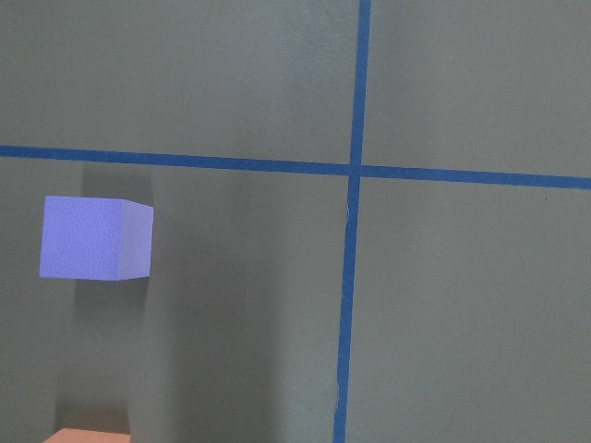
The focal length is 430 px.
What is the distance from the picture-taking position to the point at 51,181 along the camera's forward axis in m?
0.381

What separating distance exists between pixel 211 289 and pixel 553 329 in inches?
11.61

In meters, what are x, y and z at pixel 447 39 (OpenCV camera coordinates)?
(0.134, -0.160, 0.377)

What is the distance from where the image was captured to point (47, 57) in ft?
1.272

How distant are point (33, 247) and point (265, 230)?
20.8cm

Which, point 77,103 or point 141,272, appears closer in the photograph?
point 141,272

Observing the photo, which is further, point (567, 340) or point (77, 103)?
point (77, 103)

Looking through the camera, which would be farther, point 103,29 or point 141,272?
point 103,29

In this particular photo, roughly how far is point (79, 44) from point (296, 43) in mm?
198

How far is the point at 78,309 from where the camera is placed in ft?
1.227

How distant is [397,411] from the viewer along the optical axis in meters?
0.362

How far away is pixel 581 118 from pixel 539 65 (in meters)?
0.059

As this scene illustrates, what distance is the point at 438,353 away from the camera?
364 millimetres

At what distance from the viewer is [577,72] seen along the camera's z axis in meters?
0.372

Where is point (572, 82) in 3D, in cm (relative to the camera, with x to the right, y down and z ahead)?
(24.2, -12.1, 37.2)

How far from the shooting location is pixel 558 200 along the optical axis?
1.205ft

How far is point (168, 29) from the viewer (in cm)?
38.6
